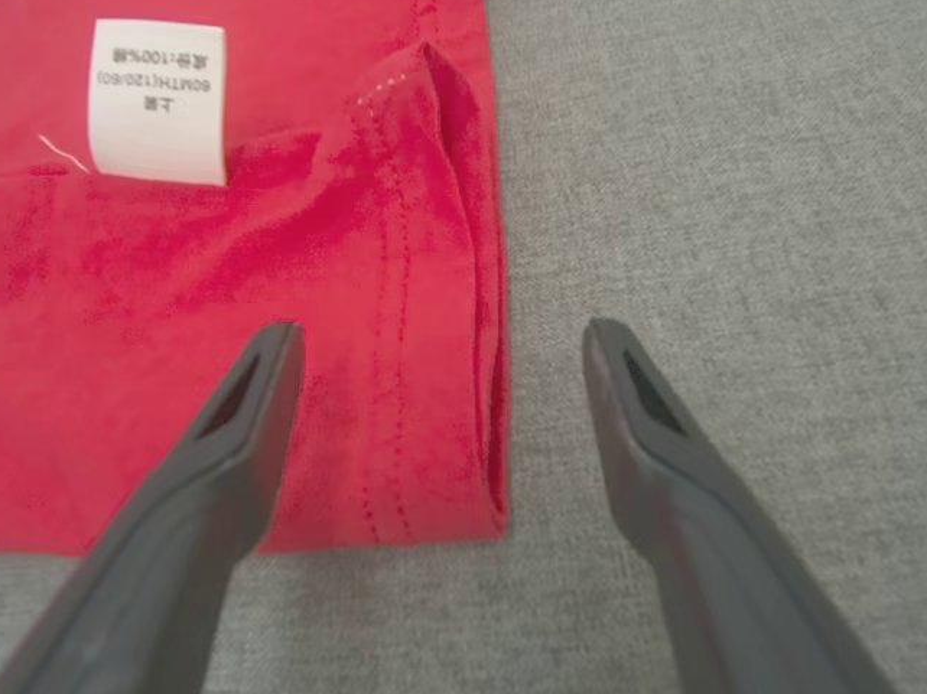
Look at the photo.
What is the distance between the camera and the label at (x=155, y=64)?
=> 0.130m
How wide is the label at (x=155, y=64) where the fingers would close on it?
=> 0.024m
